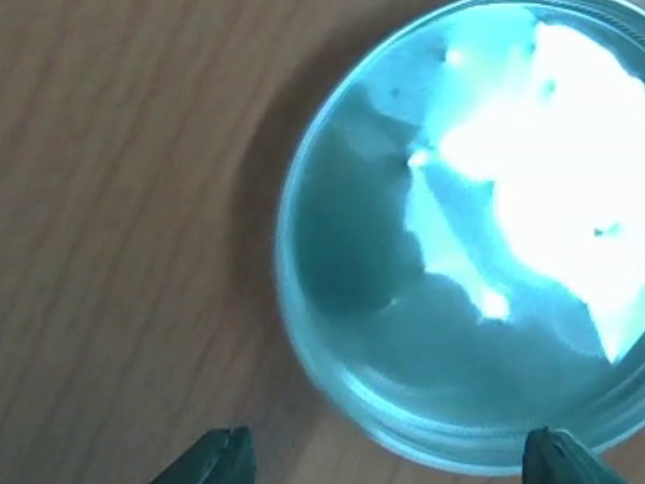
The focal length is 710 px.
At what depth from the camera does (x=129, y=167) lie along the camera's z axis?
0.123 metres

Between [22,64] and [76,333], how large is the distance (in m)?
0.047

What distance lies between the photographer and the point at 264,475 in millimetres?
139

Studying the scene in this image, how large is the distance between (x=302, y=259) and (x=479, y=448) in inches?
1.91

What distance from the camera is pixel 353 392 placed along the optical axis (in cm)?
12.8

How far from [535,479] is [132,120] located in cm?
8.4

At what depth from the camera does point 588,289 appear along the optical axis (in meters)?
0.133

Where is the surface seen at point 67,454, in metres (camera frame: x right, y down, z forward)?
(-0.046, 0.039, 0.135)

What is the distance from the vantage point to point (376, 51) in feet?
0.367

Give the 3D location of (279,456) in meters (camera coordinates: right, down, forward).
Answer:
(-0.008, 0.041, 0.138)

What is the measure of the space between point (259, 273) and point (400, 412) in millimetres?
37

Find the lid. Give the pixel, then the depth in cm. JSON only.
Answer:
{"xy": [514, 226], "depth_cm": 12.9}

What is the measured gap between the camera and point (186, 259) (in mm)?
127

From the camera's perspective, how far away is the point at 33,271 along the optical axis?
0.413 feet

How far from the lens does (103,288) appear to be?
127 millimetres
